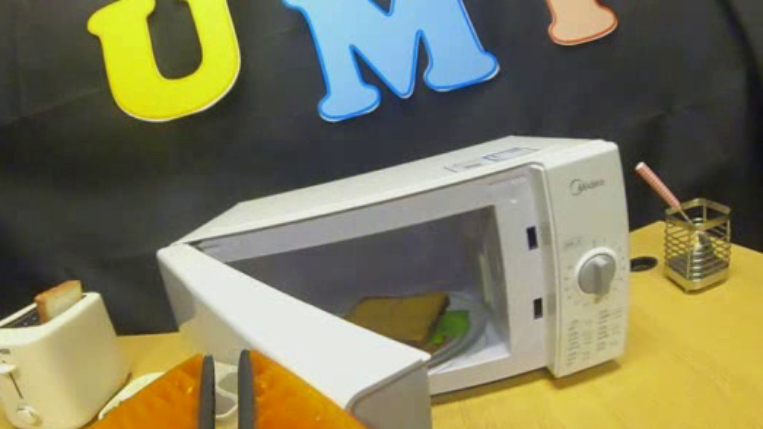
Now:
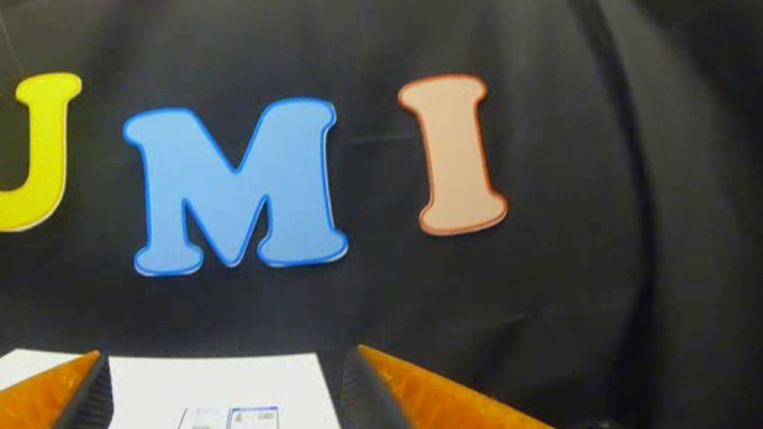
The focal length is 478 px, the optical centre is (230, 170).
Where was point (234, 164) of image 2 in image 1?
[385, 8]
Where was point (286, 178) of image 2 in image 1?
[432, 14]
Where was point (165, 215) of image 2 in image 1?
[338, 62]
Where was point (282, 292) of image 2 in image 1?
[459, 112]
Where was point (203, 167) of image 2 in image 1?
[360, 15]
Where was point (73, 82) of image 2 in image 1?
out of view
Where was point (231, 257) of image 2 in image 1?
[403, 89]
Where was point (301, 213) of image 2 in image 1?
[452, 41]
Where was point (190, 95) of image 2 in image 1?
out of view
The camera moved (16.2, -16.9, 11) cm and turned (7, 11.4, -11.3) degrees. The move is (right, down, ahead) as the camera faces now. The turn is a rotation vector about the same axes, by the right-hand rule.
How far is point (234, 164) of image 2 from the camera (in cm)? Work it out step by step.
In image 1: (385, 8)
Lens distortion: too large to triangulate
Depth by eye ≈ 75.0 cm
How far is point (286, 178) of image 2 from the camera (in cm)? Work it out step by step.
In image 1: (432, 14)
Lens distortion: too large to triangulate
Depth by eye ≈ 73.7 cm
